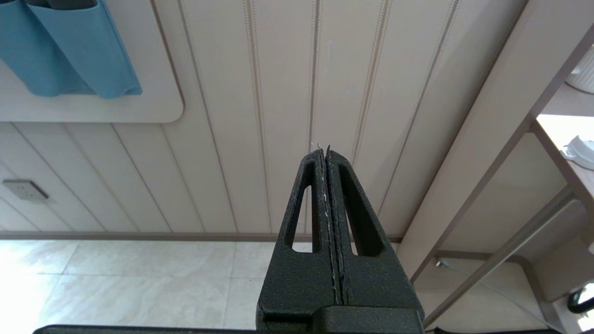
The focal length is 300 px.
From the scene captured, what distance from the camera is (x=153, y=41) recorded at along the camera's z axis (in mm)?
534
